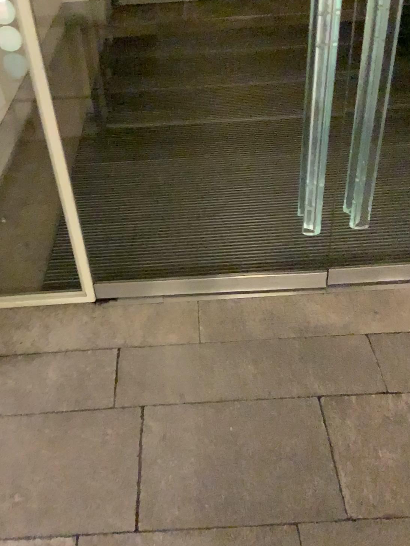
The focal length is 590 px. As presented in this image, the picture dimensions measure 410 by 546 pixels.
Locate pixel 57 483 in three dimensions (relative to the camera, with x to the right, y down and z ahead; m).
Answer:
(-0.58, 0.83, 2.35)

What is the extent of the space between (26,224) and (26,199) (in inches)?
12.1

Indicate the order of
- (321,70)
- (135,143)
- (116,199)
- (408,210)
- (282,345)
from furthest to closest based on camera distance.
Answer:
(135,143) → (116,199) → (408,210) → (282,345) → (321,70)

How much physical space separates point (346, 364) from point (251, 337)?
18.5 inches

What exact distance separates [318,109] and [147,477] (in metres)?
1.71

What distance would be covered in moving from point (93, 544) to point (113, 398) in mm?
657

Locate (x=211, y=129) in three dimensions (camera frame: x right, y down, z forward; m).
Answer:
(0.05, -1.15, 4.70)

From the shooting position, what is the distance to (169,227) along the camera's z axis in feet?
12.1

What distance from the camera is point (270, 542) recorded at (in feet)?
7.02

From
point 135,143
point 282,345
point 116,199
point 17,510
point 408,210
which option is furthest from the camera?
point 135,143

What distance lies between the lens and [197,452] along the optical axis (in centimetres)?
244

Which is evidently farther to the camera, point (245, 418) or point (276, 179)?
point (276, 179)

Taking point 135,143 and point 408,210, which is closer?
point 408,210

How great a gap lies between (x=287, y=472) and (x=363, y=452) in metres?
0.32

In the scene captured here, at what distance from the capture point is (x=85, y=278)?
2.98 metres

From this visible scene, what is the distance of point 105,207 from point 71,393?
1573mm

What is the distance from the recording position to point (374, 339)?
2.90 meters

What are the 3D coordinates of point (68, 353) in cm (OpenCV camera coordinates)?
(-67, 39, 290)

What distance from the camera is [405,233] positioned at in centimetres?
348

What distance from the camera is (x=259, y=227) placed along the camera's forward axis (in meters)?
3.62

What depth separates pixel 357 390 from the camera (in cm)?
266

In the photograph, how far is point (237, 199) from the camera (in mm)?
3897

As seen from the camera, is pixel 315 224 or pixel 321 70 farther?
pixel 315 224
